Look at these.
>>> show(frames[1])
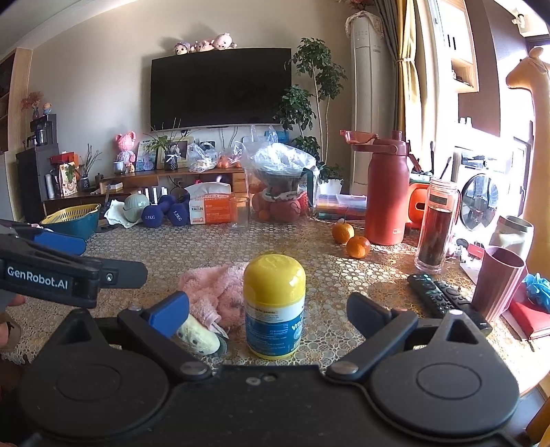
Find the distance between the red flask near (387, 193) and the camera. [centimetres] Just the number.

51.1

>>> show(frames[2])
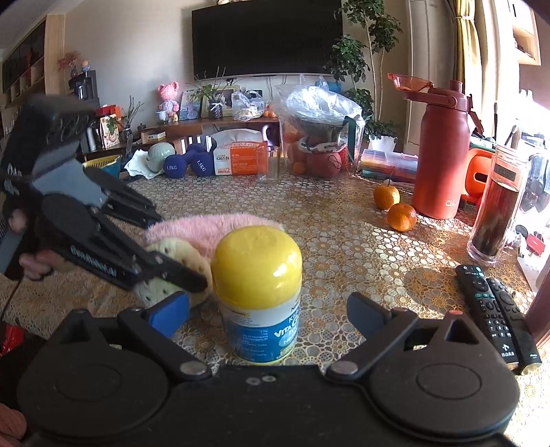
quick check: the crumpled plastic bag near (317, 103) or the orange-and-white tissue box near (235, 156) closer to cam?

crumpled plastic bag

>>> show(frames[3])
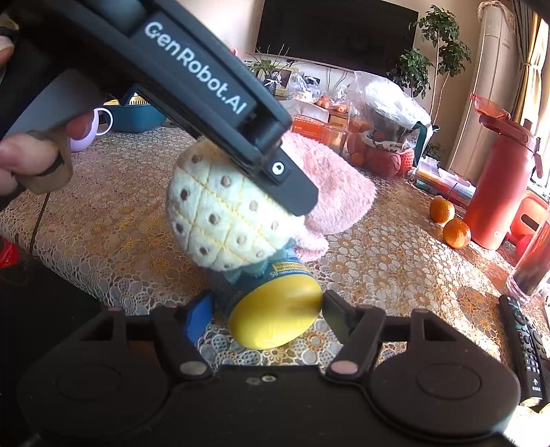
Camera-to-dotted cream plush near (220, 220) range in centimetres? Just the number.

9.9

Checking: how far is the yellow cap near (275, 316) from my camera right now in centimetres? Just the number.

11.5

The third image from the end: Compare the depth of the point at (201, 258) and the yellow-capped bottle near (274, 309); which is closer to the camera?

yellow-capped bottle near (274, 309)

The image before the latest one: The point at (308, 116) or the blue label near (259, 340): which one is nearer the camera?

blue label near (259, 340)

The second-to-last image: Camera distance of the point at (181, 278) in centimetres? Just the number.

16.8

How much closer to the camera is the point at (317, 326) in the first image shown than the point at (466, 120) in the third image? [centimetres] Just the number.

87.4

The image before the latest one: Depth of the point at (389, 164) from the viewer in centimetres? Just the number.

55.2

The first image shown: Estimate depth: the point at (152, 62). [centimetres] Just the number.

168.6

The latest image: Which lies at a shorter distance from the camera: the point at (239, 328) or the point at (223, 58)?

point at (223, 58)

